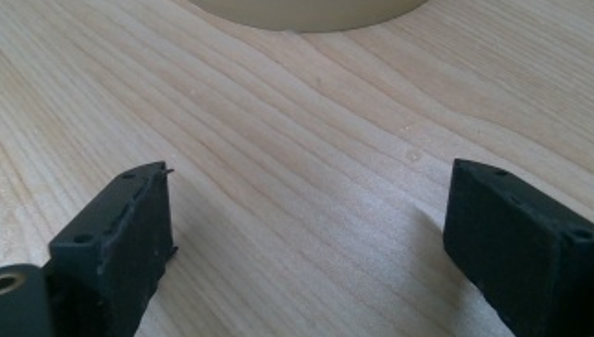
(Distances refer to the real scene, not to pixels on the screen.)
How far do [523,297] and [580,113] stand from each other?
0.288 feet

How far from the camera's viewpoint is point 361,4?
133 mm

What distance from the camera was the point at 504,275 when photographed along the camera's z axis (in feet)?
0.242

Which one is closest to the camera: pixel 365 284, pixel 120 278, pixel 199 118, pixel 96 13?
pixel 120 278

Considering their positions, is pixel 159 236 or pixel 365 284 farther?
pixel 365 284

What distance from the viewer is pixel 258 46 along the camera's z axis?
0.137 m

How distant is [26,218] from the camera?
10.5cm

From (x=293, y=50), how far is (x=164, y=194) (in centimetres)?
7.5

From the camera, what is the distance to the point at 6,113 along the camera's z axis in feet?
0.395

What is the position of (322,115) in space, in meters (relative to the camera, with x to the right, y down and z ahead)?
(0.008, -0.017, 0.125)

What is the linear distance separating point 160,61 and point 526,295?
120 mm

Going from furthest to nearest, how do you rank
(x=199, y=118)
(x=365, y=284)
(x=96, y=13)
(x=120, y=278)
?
(x=96, y=13) > (x=199, y=118) > (x=365, y=284) > (x=120, y=278)

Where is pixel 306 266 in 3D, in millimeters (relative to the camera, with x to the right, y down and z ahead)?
(2, 25, 103)

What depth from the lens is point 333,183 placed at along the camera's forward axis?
0.374ft

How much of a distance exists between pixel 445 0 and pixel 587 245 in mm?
118

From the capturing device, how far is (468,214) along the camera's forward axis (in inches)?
3.28

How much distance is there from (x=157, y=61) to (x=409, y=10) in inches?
3.62

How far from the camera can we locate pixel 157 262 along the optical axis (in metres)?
0.078

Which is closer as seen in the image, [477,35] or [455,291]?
[455,291]

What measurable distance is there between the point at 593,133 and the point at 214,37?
0.410ft

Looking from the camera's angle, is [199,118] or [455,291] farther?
[199,118]

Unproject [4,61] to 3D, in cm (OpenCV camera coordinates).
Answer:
(-10.1, -3.7, 13.0)

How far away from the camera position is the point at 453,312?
10.0 centimetres
